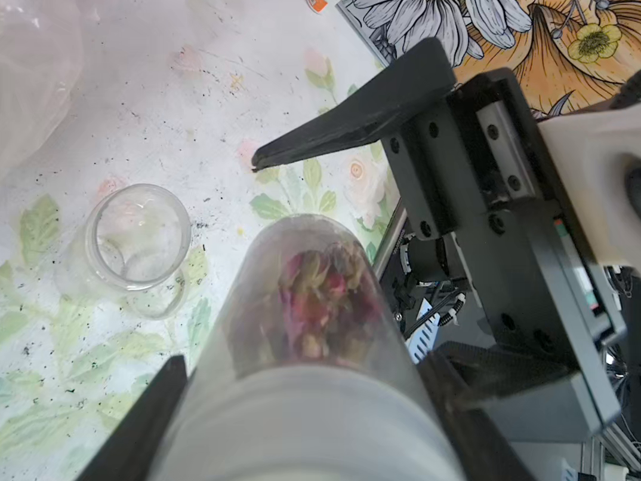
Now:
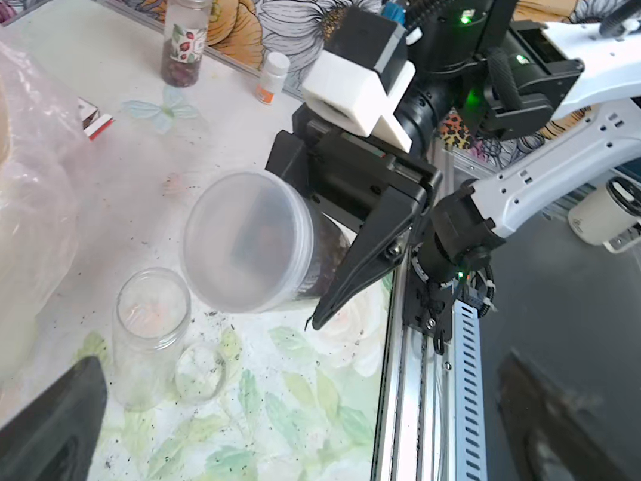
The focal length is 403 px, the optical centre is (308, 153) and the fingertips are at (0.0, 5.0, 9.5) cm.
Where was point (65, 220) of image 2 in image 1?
[62, 91]
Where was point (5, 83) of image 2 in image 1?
out of view
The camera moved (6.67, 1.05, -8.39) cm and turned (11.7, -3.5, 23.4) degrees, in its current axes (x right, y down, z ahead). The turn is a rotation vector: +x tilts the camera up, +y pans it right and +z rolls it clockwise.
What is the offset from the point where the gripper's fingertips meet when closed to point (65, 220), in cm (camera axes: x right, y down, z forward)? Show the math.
In image 1: (62, 91)
Lens distortion: small, but non-square pixels can throw off triangulation
Estimated depth ≈ 25.7 cm
Right of the camera ≈ -15.5 cm
Down from the camera ≈ 4.1 cm
Offset = (right, down, depth) − fingertips = (-15.5, 4.1, 25.7) − (0.0, 5.0, 9.5) = (-15.5, -0.9, 16.2) cm
Between the fingers? no
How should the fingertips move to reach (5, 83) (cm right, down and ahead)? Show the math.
In image 1: out of view, so can't triangulate
Estimated depth ≈ 25.5 cm
Right of the camera ≈ -19.2 cm
Down from the camera ≈ -4.1 cm
Offset = (right, down, depth) − fingertips = (-19.2, -4.1, 25.5) − (0.0, 5.0, 9.5) = (-19.2, -9.1, 16.0) cm
Between the fingers? no
